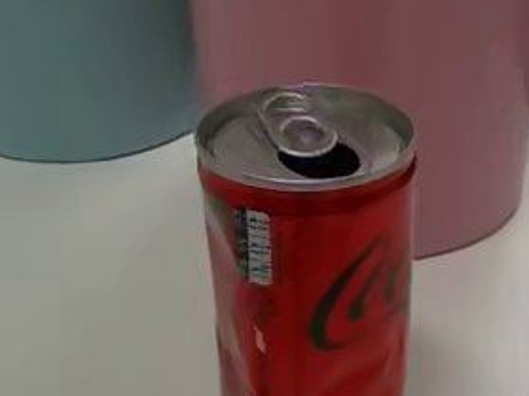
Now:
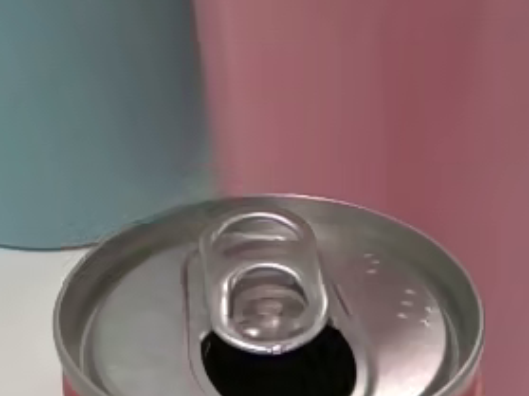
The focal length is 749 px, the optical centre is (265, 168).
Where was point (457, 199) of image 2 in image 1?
[371, 81]
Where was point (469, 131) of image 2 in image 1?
[376, 30]
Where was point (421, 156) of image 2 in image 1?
[345, 49]
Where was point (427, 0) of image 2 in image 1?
out of view
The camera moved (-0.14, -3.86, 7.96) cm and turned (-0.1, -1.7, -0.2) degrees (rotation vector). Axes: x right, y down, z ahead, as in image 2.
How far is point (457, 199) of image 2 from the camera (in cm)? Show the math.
In image 1: (371, 81)
Lens distortion: small
With the camera's turn undone = (371, 81) rotated by (0.1, 1.7, 0.2) degrees = (394, 80)
Shift in y = 80 - 199 = -119 px
Pixels from centre = 80 - 168 = -88 px
Depth = (focal length * move down - pixels from centre * move ahead) / shift = (749 * (-3.86) - (-88) * 7.96) / (-119) = (-2891.14 - (-700.48)) / (-119) = -2190.66 / (-119) = 18.4 cm
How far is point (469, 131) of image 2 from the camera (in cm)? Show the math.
In image 1: (376, 30)
Lens distortion: small
With the camera's turn undone = (376, 30) rotated by (0.1, 1.7, 0.2) degrees = (399, 28)
Shift in y = 28 - 131 = -103 px
Pixels from centre = 28 - 168 = -140 px
Depth = (focal length * move down - pixels from centre * move ahead) / shift = (749 * (-3.86) - (-140) * 7.96) / (-103) = (-2891.14 - (-1114.4)) / (-103) = -1776.74 / (-103) = 17.2 cm
